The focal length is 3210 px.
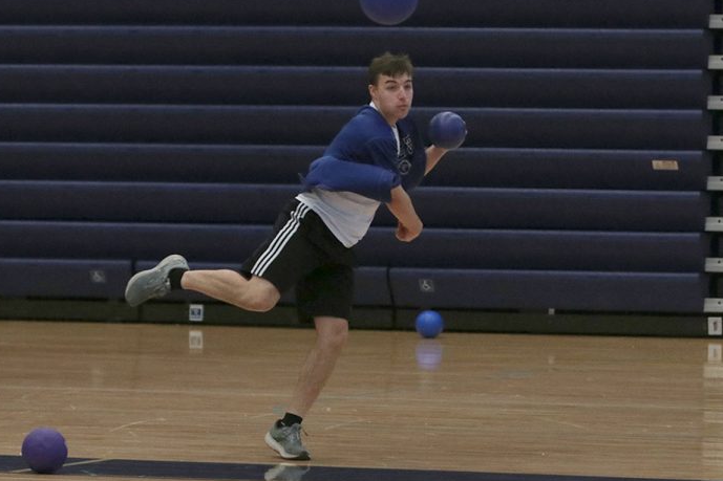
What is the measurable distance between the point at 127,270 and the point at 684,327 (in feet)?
13.1

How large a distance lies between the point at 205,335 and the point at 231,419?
7303 mm

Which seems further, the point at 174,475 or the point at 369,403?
the point at 369,403

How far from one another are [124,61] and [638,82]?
12.8ft

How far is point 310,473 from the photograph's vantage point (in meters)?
11.1

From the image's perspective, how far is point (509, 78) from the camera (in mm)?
21921

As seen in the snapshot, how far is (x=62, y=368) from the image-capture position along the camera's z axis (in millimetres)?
17200

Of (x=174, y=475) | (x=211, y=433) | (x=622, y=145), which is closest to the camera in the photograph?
(x=174, y=475)

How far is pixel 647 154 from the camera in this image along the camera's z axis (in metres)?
21.5

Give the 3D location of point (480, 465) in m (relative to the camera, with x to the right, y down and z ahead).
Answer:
(0.42, 0.80, 11.45)

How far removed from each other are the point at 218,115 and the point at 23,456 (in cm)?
1179

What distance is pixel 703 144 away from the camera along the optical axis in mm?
21421

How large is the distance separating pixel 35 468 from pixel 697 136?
1107 centimetres

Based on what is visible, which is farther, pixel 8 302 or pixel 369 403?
pixel 8 302

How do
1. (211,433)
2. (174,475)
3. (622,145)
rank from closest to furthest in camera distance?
(174,475) → (211,433) → (622,145)

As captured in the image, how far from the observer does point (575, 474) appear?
11082 mm

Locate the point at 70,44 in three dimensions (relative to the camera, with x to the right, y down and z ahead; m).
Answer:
(-2.10, -1.42, 23.27)

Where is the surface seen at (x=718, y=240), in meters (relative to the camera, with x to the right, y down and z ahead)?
(2.41, 0.00, 21.67)

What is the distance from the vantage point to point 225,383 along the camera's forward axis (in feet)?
53.1

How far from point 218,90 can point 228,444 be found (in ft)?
34.8

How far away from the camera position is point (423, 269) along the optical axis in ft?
71.7

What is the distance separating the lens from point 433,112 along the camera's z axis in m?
22.0

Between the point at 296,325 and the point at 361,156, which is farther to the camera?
the point at 296,325
